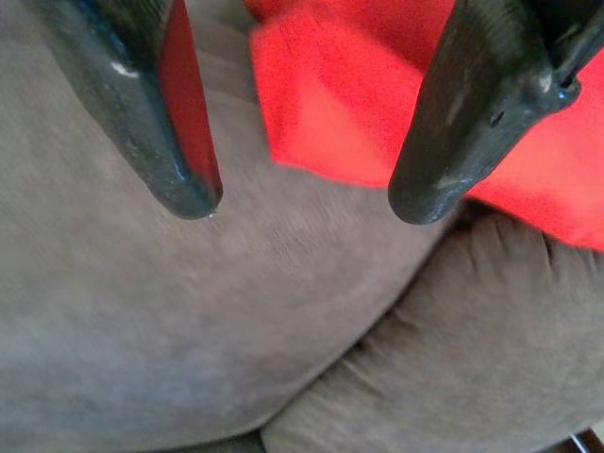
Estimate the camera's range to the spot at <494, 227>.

around 12.5 inches

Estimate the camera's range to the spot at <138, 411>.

around 14.6 inches

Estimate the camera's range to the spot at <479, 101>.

around 2.4 inches

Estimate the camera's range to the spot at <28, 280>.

around 9.1 inches

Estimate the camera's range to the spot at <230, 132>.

around 9.5 inches

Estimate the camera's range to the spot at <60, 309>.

around 9.8 inches

